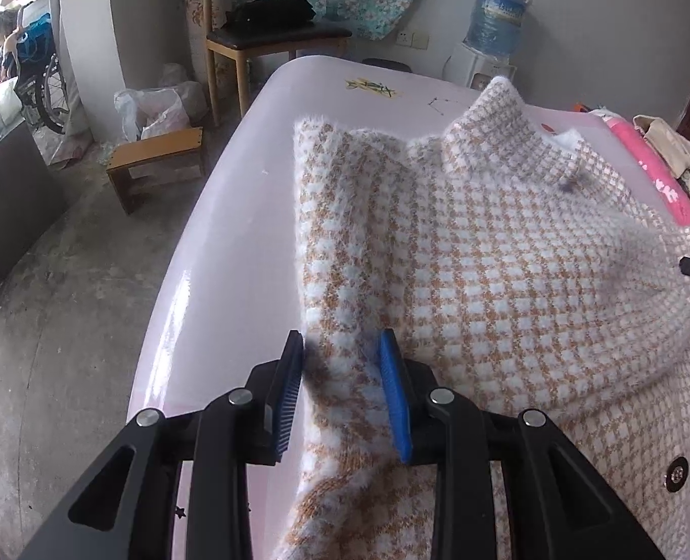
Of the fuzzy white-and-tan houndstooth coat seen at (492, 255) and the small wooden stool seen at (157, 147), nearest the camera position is the fuzzy white-and-tan houndstooth coat.
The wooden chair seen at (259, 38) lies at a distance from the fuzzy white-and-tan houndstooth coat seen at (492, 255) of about 0.885 meters.
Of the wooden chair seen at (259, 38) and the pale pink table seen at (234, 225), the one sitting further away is the wooden chair.
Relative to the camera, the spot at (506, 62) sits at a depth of 1.073 meters.
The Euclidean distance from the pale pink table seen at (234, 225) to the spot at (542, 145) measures 0.278 meters.
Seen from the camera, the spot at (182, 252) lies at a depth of 0.169 meters.
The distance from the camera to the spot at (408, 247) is 0.155 meters.
